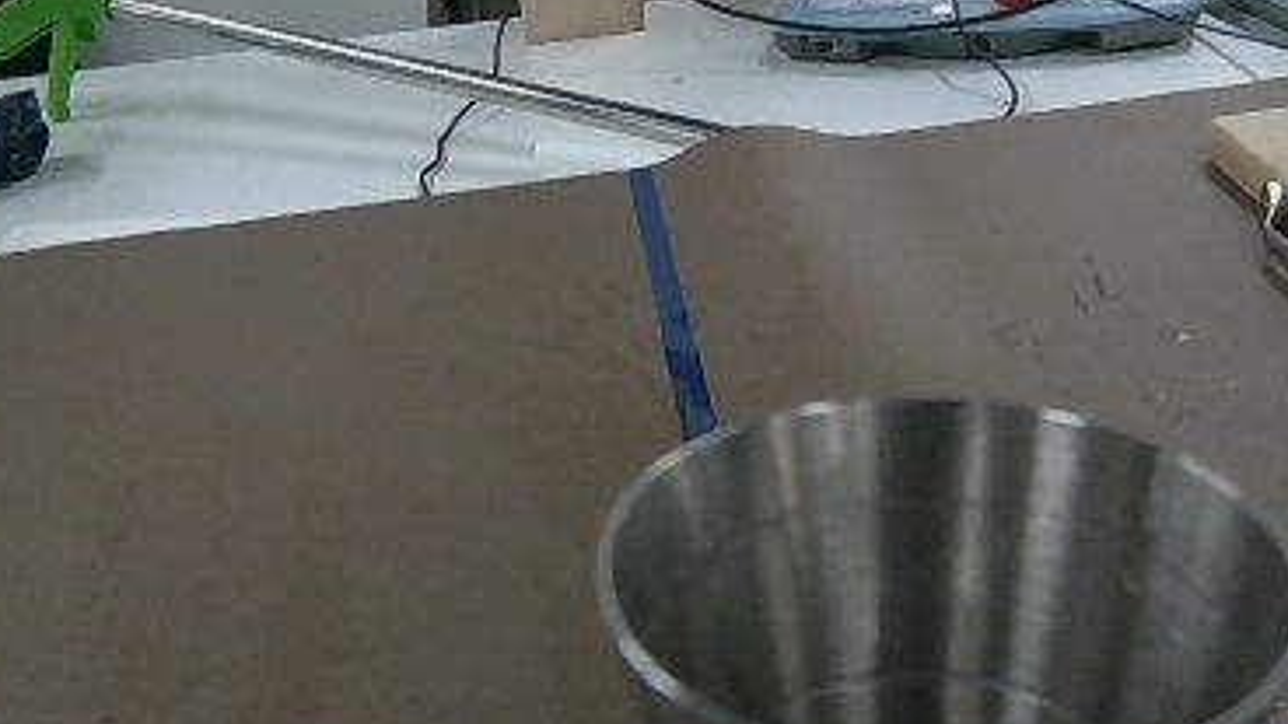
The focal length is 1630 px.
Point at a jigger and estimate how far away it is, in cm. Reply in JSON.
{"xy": [887, 697], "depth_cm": 22.6}
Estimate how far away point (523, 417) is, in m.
0.482
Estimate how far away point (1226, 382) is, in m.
0.464
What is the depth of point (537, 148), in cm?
102.0
